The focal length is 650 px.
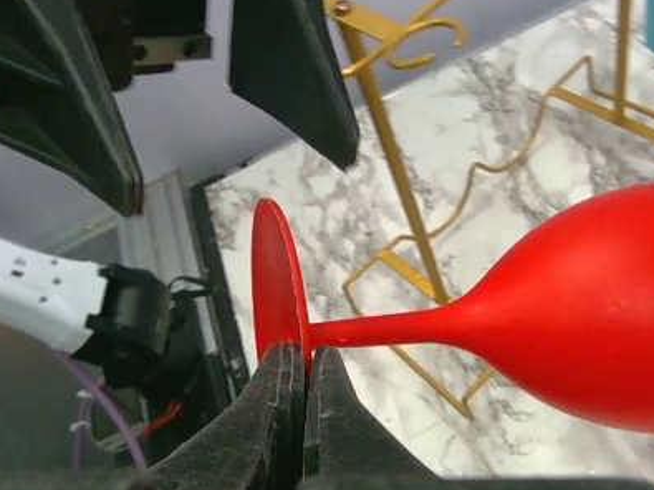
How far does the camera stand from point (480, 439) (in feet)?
1.664

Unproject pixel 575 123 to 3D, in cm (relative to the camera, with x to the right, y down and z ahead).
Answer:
(25.0, -12.2, 65.5)

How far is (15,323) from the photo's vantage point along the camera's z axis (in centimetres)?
50.2

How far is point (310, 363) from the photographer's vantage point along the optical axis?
5.07 inches

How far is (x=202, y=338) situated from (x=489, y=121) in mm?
378

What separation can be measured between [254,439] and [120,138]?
96mm

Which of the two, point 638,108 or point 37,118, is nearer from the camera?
point 37,118

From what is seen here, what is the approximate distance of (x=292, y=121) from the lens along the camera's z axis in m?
0.216

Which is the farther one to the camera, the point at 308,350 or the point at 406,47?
the point at 406,47

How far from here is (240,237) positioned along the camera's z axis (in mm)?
729

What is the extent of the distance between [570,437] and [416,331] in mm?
368

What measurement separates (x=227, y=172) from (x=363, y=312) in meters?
0.308

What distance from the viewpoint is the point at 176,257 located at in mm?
744

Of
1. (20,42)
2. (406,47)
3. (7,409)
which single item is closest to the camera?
(20,42)

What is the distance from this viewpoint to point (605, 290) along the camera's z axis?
16.6 cm

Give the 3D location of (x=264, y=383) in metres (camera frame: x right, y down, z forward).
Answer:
(-0.011, 0.024, 0.112)

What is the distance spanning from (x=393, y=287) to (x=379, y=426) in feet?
1.736

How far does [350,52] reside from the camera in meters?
0.329

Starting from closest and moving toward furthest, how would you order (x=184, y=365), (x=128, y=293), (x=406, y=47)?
(x=128, y=293) < (x=184, y=365) < (x=406, y=47)

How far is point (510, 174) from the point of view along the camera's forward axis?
2.120 ft

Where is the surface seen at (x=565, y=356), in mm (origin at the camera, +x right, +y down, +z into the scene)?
(64, 30, 171)

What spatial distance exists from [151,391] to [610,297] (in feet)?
1.672

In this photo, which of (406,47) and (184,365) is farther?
(406,47)
